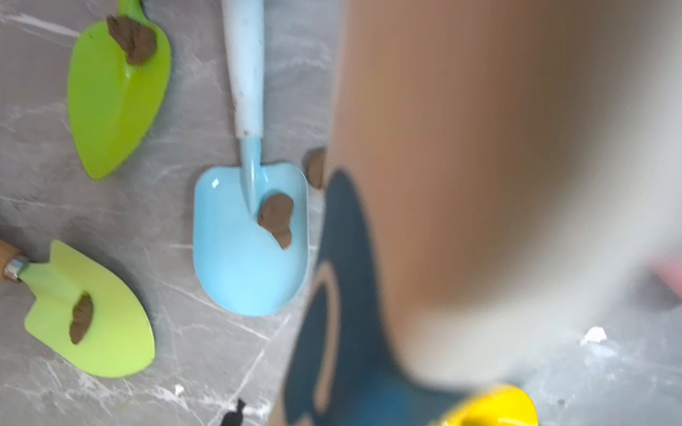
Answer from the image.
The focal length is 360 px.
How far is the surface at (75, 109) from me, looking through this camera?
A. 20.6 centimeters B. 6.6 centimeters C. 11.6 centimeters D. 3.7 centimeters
A. 20.6 centimeters
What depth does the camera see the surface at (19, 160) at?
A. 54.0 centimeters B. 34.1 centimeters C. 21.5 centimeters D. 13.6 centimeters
C. 21.5 centimeters
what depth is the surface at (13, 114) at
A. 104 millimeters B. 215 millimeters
B. 215 millimeters
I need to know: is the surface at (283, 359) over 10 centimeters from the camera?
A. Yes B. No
A. Yes
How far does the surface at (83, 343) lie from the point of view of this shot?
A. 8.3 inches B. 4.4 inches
A. 8.3 inches
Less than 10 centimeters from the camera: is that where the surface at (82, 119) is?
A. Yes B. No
B. No
